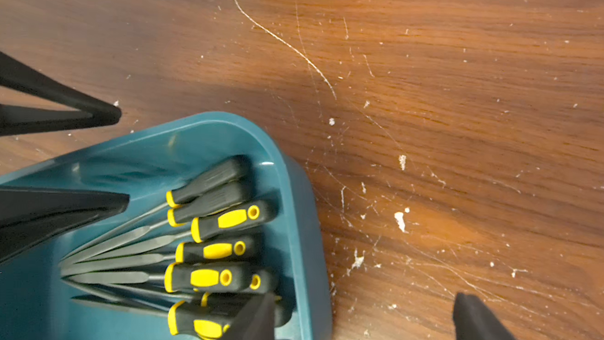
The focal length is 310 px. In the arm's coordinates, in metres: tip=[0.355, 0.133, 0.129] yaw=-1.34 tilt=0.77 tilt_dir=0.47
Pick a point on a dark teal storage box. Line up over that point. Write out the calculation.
Dark teal storage box: pixel (7, 329)
Spot straight below the gripper: (394, 274)
Error right in the picture ≈ -0.275 m
Error up in the picture ≈ -0.041 m
Picture right, in the arm's axes = (cos(yaw), sin(yaw)) = (cos(-1.34), sin(-1.34)) = (0.229, -0.973)
Picture up, in the arm's axes = (-sin(yaw), cos(yaw)) = (0.973, 0.229)
Move = error right × picture right + error up × picture up = -0.275 × (0.229, -0.973) + (-0.041) × (0.973, 0.229) = (-0.103, 0.258) m
New position = tip + move = (0.355, 0.133) + (-0.103, 0.258) = (0.252, 0.391) m
Length of the move = √((-0.103)² + 0.258²) = 0.278 m
Lined up to begin with (within 0.02 m)? 0.278 ≥ 0.02, so no
